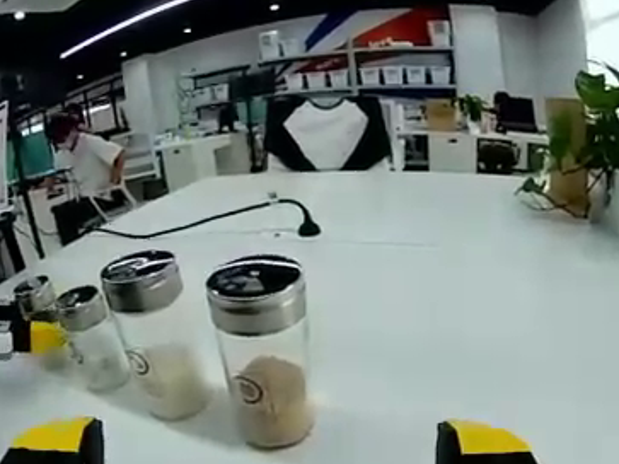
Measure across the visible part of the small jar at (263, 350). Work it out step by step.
Physical size ≈ 4.7 cm
Opposite edges: (221, 354), (306, 348)
Size in pixels = √((306 - 221)² + (354 - 348)²) = 85 px
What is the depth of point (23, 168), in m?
1.536
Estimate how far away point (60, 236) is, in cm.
211.9
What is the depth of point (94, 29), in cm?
364.6
